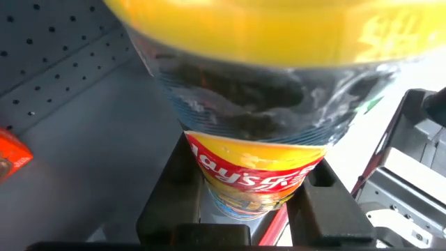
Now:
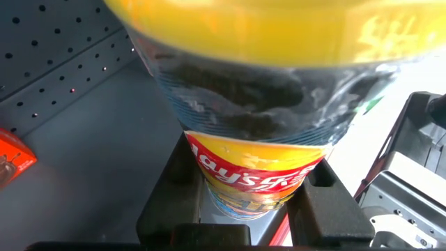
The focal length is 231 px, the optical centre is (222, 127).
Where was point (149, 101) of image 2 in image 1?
[144, 99]
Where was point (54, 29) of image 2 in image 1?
[49, 27]
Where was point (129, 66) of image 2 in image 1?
[124, 65]
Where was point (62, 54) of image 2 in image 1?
[57, 52]
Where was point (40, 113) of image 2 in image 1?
[36, 111]
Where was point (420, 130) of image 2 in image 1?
[416, 126]
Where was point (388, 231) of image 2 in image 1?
[385, 227]
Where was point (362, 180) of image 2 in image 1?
[359, 177]
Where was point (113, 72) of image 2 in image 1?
[108, 71]
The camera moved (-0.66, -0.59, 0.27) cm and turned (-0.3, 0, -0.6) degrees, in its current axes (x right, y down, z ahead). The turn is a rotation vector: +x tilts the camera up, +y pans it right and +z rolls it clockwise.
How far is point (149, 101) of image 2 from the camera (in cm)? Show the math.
Same point in image 1: (144, 99)
Lens distortion: small
Without the rotation = (144, 99) rotated by (0.3, 0, 0.6) degrees = (144, 97)
Disparity in x = 144 - 149 = -5 px, too small to triangulate
Depth ~ 31.1 cm
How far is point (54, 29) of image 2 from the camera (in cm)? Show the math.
Same point in image 1: (49, 27)
Lens distortion: small
Without the rotation = (49, 27) rotated by (0.3, 0, 0.6) degrees = (50, 24)
Disparity in y = 24 - 29 = -5 px, too small to triangulate
Depth ~ 23.4 cm
